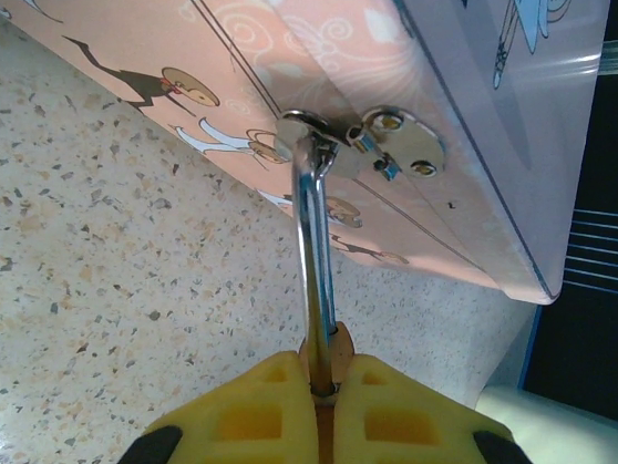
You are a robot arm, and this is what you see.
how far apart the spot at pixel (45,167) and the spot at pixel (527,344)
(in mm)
617 mm
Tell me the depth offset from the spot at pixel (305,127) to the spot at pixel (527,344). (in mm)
497 mm
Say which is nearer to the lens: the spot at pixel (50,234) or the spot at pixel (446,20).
the spot at pixel (446,20)
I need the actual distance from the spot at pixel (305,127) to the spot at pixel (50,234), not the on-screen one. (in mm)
79 mm
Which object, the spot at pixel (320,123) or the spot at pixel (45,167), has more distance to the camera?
the spot at pixel (45,167)
